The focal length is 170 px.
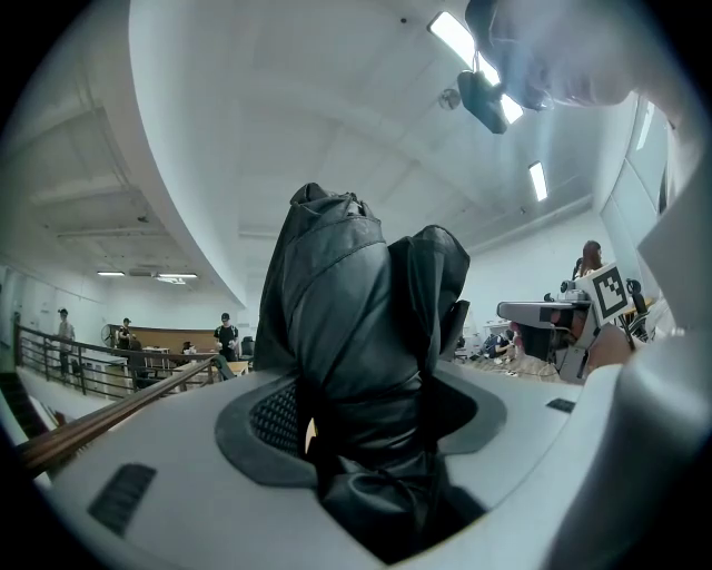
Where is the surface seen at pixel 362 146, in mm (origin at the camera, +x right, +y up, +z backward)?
(81, 2198, -2272)

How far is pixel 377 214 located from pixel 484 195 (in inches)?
116.22

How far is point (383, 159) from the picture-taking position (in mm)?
2558

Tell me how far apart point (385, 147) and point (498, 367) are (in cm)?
474.8

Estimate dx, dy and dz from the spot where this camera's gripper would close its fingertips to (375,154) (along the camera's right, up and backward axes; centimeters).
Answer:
(30.3, 223.7, -232.8)

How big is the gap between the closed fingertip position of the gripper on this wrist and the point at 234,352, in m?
4.206

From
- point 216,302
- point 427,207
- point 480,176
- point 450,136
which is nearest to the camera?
point 450,136

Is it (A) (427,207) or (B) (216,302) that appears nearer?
(A) (427,207)

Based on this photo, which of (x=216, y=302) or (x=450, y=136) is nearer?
(x=450, y=136)

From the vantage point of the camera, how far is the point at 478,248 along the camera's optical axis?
435.8 centimetres

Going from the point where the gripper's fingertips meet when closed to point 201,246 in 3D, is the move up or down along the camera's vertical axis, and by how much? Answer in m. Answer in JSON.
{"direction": "up", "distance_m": 0.439}

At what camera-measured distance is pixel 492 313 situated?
13.684ft

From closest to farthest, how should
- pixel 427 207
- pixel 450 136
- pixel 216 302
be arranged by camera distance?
pixel 450 136 → pixel 427 207 → pixel 216 302

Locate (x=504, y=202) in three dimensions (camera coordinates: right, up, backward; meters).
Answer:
(4.345, 2.386, -3.731)

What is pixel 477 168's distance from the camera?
273.2 cm

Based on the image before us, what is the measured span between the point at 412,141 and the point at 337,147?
1240 millimetres

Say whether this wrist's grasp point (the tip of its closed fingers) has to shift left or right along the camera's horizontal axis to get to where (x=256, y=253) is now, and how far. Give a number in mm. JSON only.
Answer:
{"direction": "left", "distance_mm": 2950}

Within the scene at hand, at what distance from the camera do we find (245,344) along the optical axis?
507.0 centimetres

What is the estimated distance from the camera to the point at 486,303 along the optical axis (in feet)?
14.264

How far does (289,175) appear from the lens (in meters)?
2.543

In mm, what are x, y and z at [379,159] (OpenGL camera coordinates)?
(401, 2165, -2558)

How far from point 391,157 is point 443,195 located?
1801mm

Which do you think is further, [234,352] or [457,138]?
[234,352]

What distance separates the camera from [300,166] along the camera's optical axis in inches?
95.54

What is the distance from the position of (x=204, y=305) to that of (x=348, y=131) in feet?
21.557

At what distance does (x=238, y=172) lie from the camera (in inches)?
85.26

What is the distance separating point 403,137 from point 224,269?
3.680 m
